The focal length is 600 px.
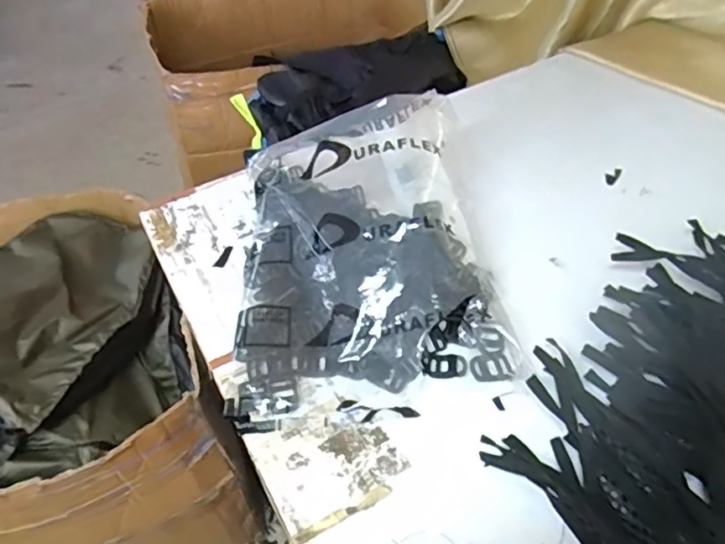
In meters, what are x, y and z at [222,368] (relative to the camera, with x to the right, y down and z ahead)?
(-0.133, 0.093, 0.572)

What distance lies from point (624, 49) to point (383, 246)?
0.675 metres

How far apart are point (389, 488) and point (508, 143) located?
0.476m

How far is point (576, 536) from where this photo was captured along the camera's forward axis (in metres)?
0.451

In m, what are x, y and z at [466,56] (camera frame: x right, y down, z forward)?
(0.219, -0.450, 1.253)

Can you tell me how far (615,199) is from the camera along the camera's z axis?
2.331 ft

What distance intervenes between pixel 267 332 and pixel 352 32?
138.7 cm

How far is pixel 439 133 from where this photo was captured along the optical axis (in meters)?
0.664

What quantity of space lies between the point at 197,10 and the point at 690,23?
1.165 m

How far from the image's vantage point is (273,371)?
0.560 m

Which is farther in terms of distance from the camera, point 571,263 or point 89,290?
point 89,290

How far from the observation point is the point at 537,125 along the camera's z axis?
0.799 metres

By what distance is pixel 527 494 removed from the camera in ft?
1.549

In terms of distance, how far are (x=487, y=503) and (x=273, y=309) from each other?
10.28 inches

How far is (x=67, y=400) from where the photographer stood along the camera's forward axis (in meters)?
0.865

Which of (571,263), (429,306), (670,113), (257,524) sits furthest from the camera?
(257,524)

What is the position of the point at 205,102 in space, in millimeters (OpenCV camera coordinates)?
(-338, -365, 1287)

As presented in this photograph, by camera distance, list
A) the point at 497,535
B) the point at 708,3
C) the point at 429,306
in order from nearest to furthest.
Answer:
the point at 497,535 < the point at 429,306 < the point at 708,3

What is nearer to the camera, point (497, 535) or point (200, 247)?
point (497, 535)

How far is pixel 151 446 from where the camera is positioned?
0.803m

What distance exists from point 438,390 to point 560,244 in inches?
9.48

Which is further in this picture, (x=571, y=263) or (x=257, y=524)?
(x=257, y=524)

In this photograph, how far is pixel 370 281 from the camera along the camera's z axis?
0.562 m
